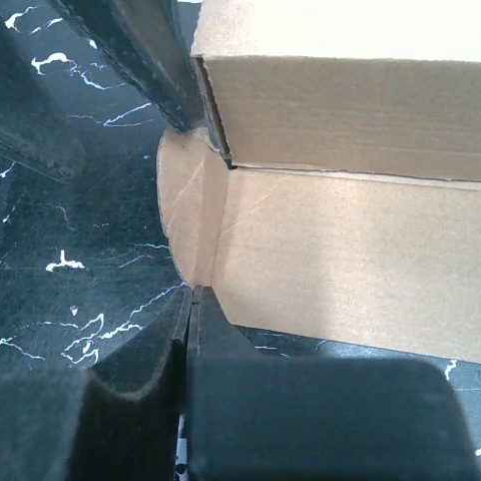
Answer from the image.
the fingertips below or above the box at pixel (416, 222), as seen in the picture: Below.
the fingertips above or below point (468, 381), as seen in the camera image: Above.
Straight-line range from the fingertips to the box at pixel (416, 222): 8.2 cm.
